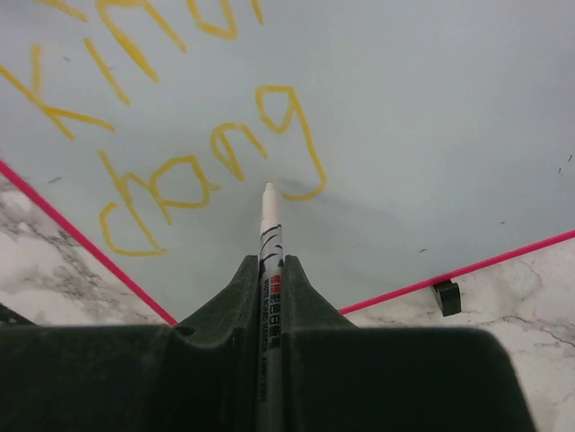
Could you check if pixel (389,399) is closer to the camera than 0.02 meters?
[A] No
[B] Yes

[A]

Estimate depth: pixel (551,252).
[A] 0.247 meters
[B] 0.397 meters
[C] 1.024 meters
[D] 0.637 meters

[A]

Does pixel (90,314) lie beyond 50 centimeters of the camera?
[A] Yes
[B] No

[B]

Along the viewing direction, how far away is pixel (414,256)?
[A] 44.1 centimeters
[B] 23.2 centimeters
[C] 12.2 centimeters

[B]

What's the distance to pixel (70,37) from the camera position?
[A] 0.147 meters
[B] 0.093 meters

[A]

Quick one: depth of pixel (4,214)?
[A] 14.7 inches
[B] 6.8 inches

[A]

